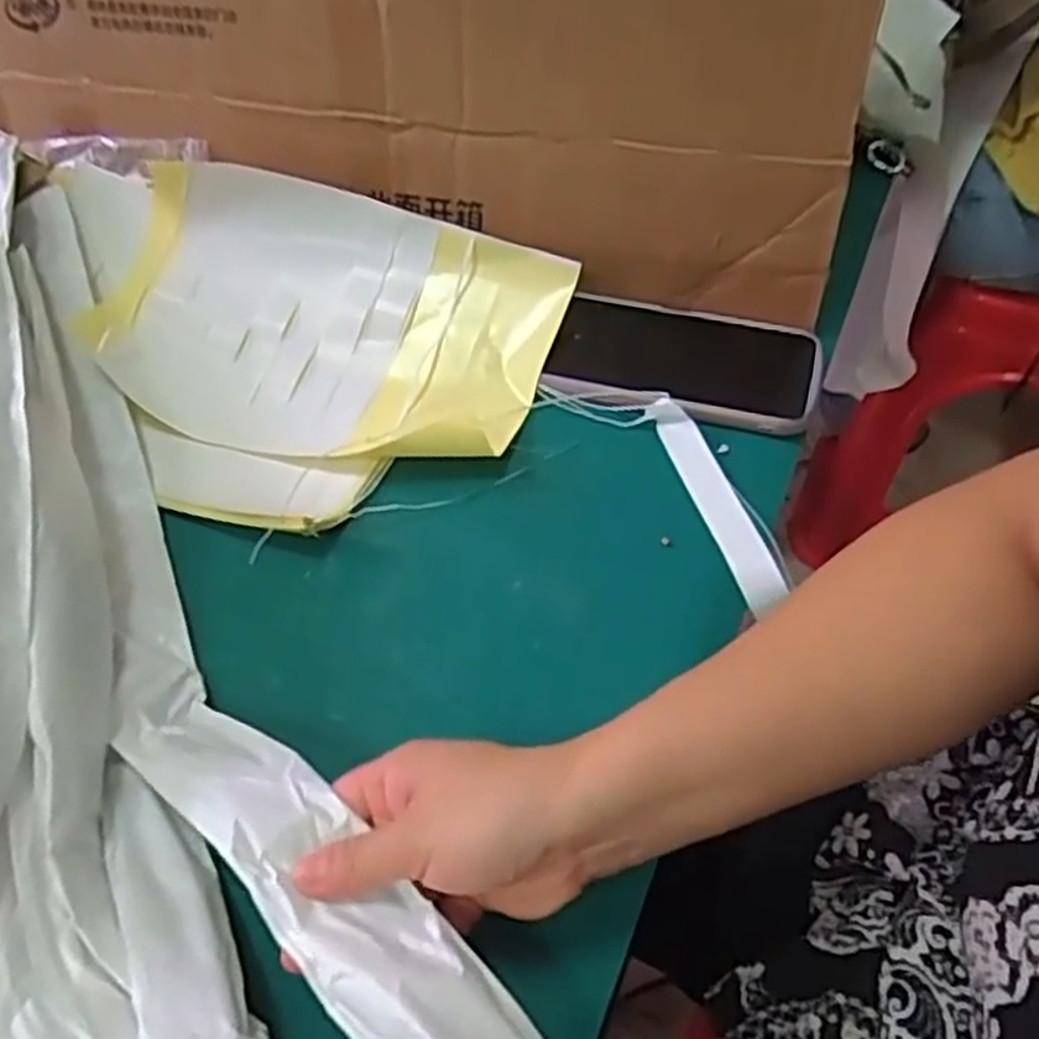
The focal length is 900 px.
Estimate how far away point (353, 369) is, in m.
0.475
